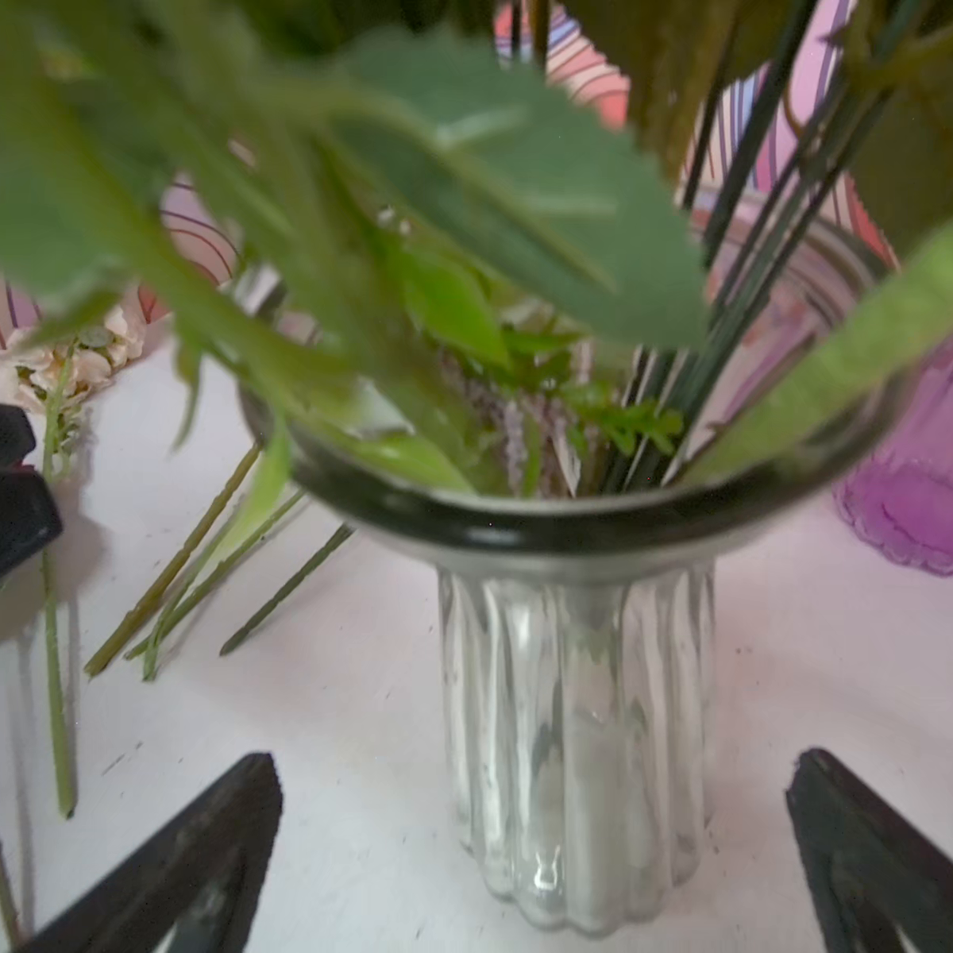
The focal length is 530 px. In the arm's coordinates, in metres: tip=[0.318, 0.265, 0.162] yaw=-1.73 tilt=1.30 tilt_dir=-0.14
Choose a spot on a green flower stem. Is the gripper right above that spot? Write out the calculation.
Green flower stem: pixel (281, 593)
Where the gripper would land: (558, 940)
Offset right in the image ≈ -0.153 m
Offset up in the image ≈ 0.152 m
Image right, in the arm's axes = (cos(yaw), sin(yaw)) = (cos(-1.73), sin(-1.73)) = (-0.159, -0.987)
Image up, in the arm's axes = (-sin(yaw), cos(yaw)) = (0.987, -0.159)
Move = offset right * image right + offset up * image up = -0.153 * (-0.159, -0.987) + 0.152 * (0.987, -0.159) = (0.174, 0.127) m
Target = tip + move = (0.318, 0.265) + (0.174, 0.127) = (0.492, 0.392) m
Length of the move = sqrt(0.174^2 + 0.127^2) = 0.215 m
Lined up (within 0.02 m)? 0.215 >= 0.02, so no
